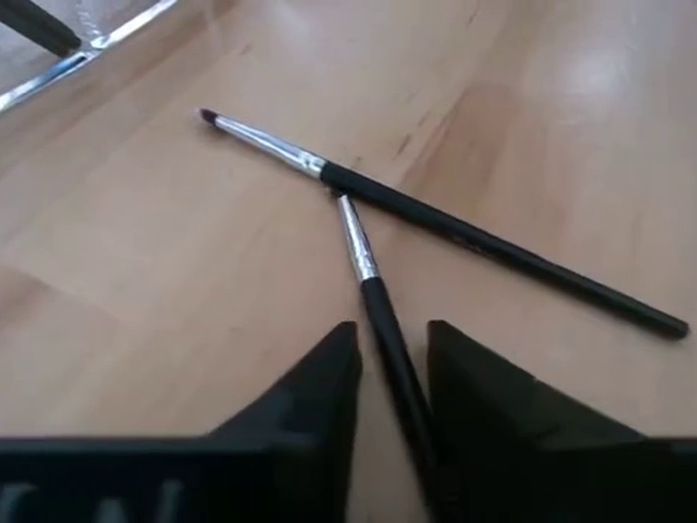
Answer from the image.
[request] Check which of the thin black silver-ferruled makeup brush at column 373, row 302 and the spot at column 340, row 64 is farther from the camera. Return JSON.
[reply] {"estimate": "spot at column 340, row 64"}
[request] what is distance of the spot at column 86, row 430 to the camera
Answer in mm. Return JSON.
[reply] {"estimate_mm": 93}
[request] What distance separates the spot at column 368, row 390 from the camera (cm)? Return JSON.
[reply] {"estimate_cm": 9.8}
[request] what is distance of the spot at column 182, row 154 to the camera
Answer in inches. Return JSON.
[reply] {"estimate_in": 5.4}
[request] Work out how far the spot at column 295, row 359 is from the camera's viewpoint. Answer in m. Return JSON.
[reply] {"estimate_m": 0.103}
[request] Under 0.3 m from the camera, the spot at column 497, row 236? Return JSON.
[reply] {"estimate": true}
